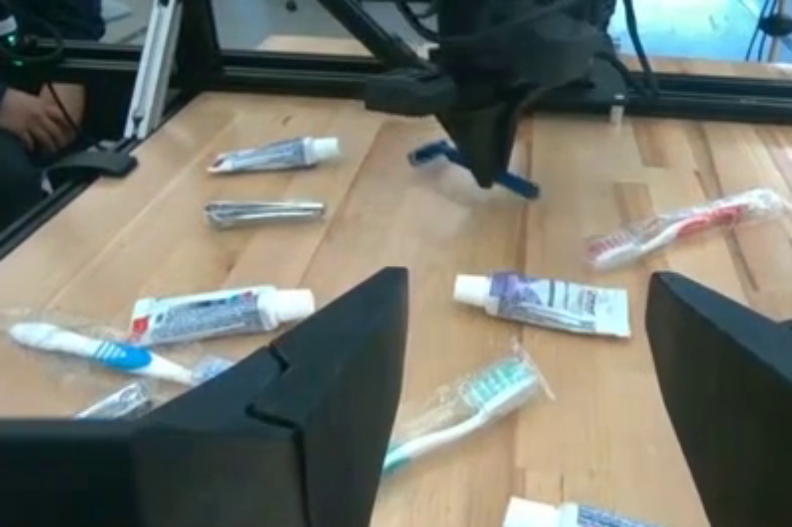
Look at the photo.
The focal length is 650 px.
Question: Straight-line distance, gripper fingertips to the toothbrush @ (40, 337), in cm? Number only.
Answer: 34.4

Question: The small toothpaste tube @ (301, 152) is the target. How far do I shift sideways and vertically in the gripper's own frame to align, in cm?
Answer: left: 15.4, then down: 10.4

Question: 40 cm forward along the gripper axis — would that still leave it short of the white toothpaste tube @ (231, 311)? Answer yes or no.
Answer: no

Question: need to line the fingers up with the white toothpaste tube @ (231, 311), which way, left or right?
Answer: left

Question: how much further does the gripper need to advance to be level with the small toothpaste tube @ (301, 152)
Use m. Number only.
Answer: 0.398

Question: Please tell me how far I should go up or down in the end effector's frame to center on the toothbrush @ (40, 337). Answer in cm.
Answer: down: 14.2

